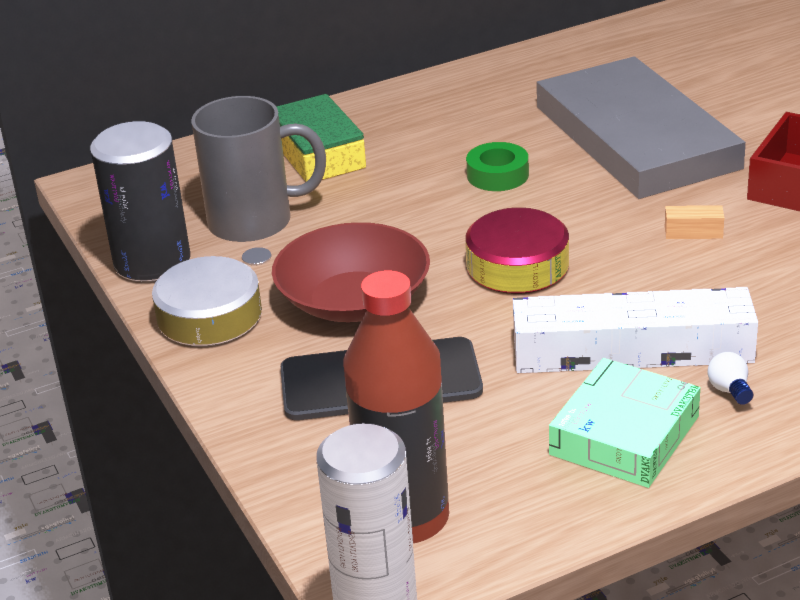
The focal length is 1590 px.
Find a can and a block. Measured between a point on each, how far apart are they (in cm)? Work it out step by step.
Can: at (517, 250), depth ≈ 127.8 cm
Block: at (694, 222), depth ≈ 133.0 cm
Gap in the image plane ≈ 15.4 cm
Depth gap = 133.0 − 127.8 = 5.2 cm
Distance = √(gap in the image plane² + depth gap²) = √(15.4² + 5.2²) = 16.3 cm
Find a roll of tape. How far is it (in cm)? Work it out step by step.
Location: (497, 166)
Edge pixels: (466, 166), (528, 166)
Apparent size = 528 − 466 = 62 px
Physical size ≈ 5.5 cm
Depth = focal length × physical size / apparent size = 1590 × 5.5 / 62 = 141.0 cm
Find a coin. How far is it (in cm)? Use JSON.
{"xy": [256, 256], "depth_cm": 135.6}
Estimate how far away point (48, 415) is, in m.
2.328
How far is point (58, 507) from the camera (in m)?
2.160
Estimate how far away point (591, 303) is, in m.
1.204
